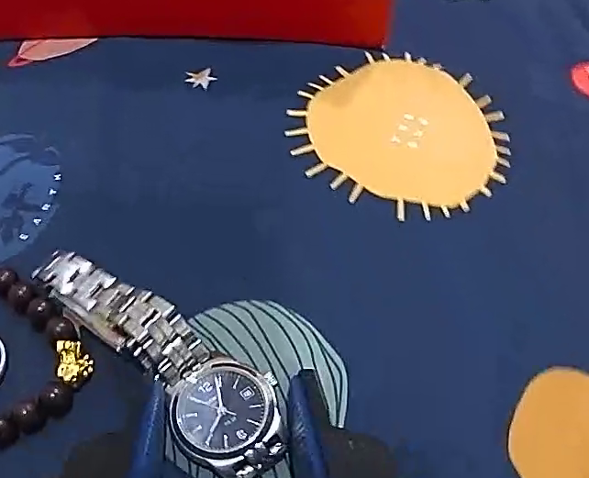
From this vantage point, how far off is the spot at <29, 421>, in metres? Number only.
0.12
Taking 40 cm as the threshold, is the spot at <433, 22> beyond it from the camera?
Nope.
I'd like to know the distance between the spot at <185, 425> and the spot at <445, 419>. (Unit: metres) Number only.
0.06
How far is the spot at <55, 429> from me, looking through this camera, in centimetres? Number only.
12
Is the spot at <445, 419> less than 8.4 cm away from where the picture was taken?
Nope.
